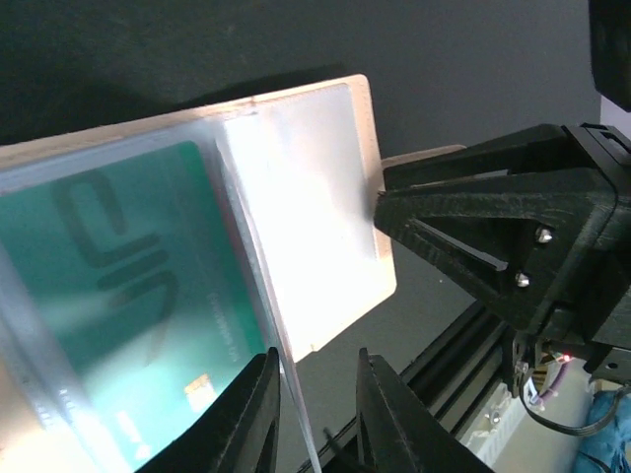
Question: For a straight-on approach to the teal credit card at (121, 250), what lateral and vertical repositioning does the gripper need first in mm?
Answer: 52 millimeters to the left, 25 millimeters up.

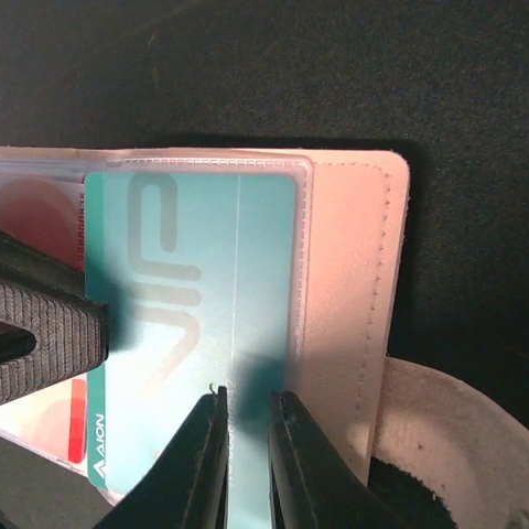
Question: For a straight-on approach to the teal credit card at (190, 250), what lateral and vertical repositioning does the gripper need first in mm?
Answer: 14 millimeters to the left, 31 millimeters up.

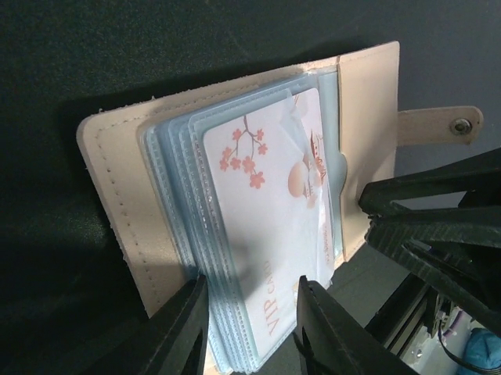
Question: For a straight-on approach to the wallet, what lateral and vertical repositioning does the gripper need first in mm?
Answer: 32 millimeters to the left, 49 millimeters up.

